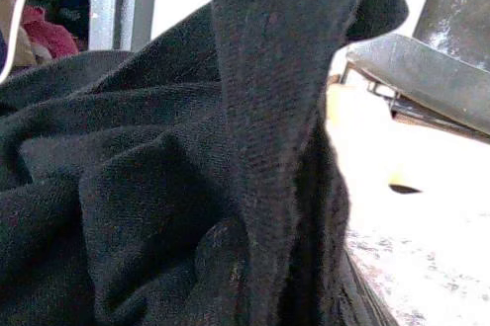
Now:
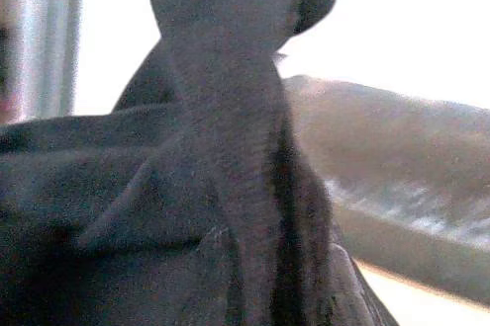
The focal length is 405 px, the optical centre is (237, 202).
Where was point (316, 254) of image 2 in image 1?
on the gripper
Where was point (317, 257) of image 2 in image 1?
on the gripper
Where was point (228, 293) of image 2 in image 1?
on the gripper
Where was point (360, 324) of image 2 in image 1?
on the gripper
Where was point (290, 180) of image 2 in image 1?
on the gripper
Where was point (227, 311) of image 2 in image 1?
on the gripper
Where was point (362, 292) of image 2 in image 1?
on the gripper
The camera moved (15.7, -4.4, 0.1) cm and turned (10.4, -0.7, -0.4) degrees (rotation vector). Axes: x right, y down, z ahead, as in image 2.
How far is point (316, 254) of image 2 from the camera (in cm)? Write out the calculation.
Match in image 1: it moves with the camera, so can't triangulate
Depth by eye ≈ 6.4 cm
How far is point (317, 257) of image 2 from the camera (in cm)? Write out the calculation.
Match in image 1: it moves with the camera, so can't triangulate
Depth by eye ≈ 6.4 cm
